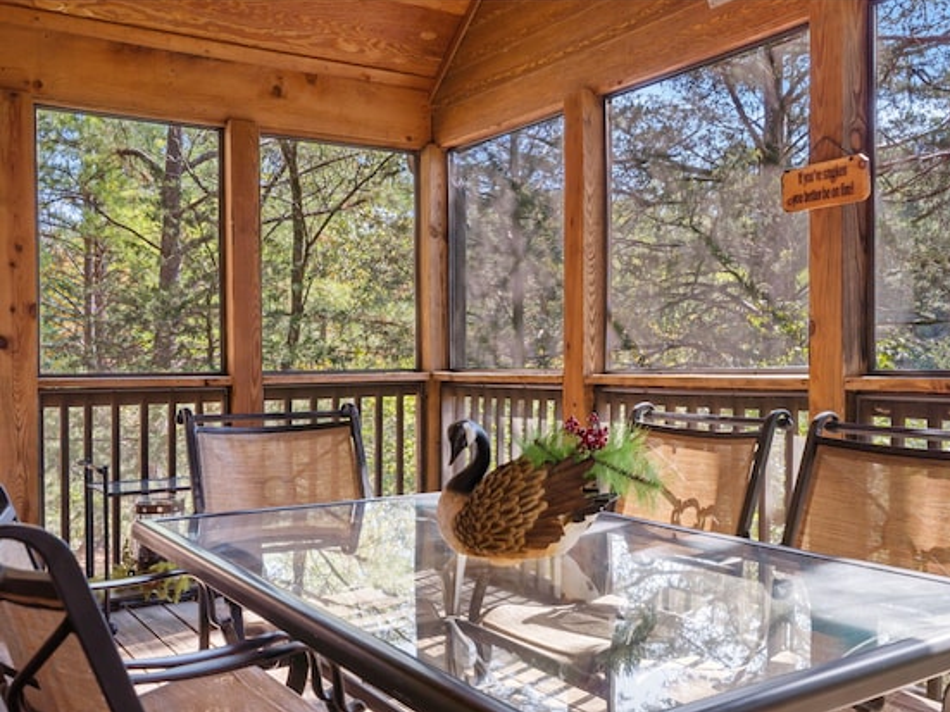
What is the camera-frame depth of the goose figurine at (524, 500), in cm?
171.8
